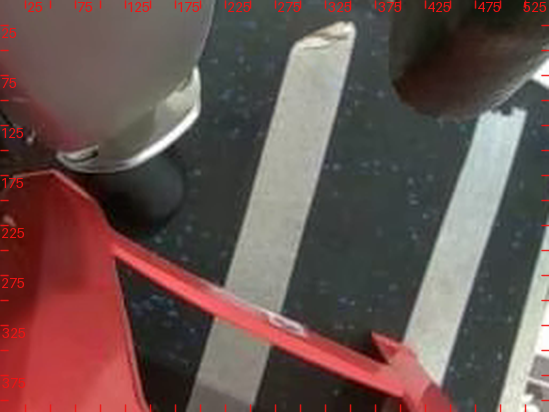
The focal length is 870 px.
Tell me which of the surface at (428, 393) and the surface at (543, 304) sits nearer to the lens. The surface at (428, 393).
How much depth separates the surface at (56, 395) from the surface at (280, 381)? 38.8 centimeters.
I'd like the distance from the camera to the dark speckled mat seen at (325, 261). 65.3 centimeters.
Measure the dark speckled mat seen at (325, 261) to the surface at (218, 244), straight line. 8.1 centimeters.
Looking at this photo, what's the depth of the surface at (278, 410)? 64.2 centimeters.
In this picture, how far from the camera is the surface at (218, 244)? 63.6 centimeters.
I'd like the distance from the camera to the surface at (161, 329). 63.0 centimeters.
